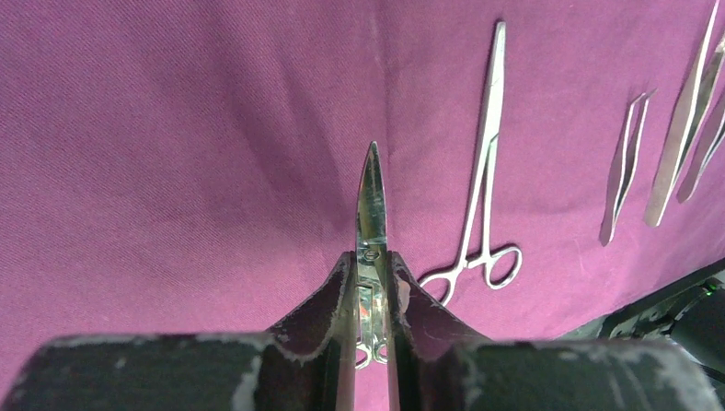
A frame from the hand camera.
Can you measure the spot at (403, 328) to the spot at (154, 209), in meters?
My estimate is 0.089 m.
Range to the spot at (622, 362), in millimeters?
I'd say 31 mm.
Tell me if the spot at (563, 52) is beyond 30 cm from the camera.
Nope.
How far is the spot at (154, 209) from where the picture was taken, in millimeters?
It's 124 mm away.
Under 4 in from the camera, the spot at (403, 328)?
Yep.
